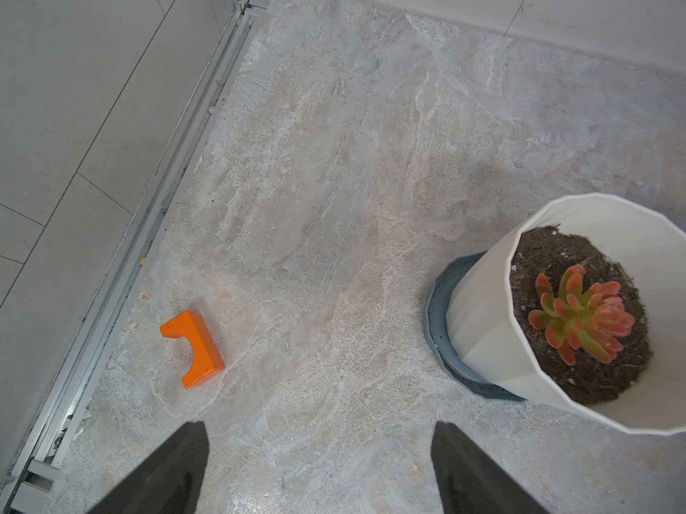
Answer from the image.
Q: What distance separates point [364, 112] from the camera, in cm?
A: 37.6 centimeters
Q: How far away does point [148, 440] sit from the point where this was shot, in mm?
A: 244 millimeters
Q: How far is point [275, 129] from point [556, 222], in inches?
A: 12.0 inches
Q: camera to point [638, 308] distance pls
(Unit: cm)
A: 22.6 centimeters
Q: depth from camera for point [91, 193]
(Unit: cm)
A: 28.5 centimeters
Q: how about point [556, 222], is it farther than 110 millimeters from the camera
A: yep
